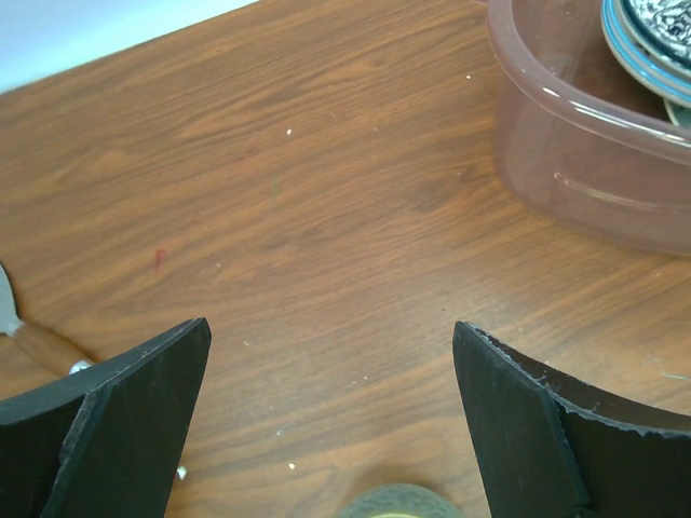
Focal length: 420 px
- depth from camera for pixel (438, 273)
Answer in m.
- about 0.355 meters
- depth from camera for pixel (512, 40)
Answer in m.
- about 0.232 meters
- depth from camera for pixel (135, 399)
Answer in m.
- about 0.097 meters
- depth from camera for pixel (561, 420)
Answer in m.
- about 0.074 meters
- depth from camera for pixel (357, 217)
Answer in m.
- about 0.383 meters
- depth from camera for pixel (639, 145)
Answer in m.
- about 0.208 meters
